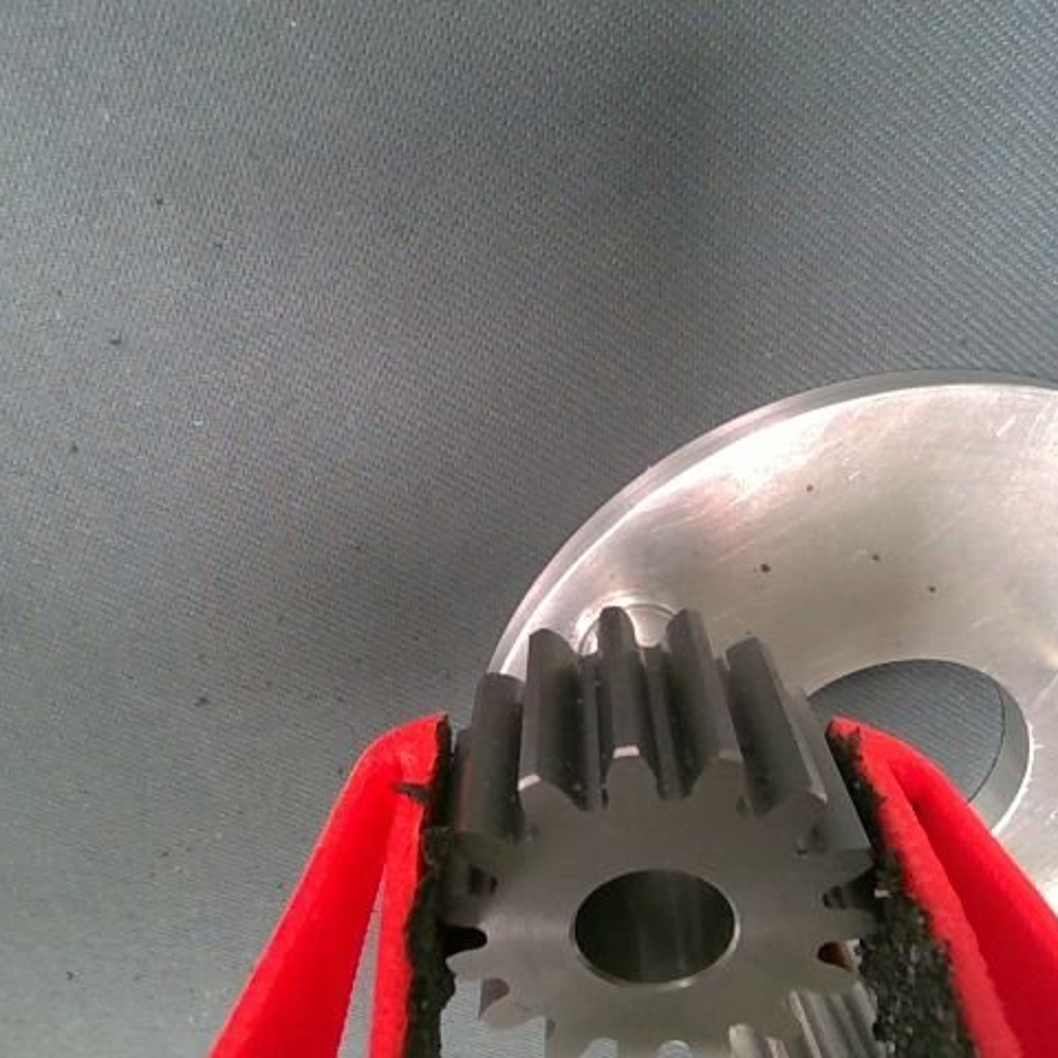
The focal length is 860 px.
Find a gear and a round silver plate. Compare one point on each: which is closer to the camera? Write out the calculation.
Gear: pixel (662, 849), depth ≈ 7.5 cm
Round silver plate: pixel (970, 519), depth ≈ 13.2 cm
Depths: 7.5 < 13.2
Closer: gear
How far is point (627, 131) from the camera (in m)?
0.11
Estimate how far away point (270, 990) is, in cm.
6.3
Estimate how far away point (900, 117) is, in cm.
11.4
